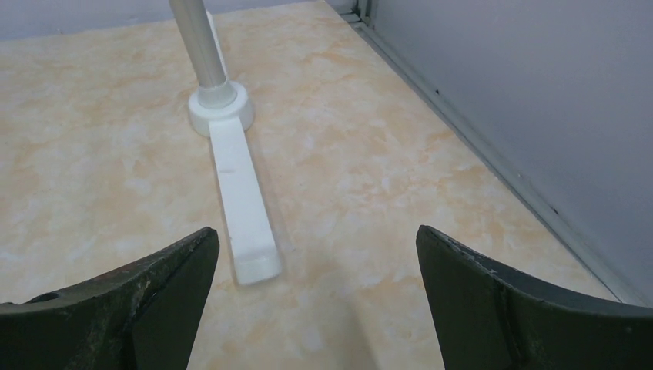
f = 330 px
Input: From where this photo was taken, how far away is pixel (413,228)?
Output: 0.264 metres
Input: In the actual world, pixel (514,190) is how far from pixel (60,307)?
Output: 0.356 metres
Input: Which of pixel (170,181) or pixel (60,307) is the shorter distance from the camera?
Output: pixel (60,307)
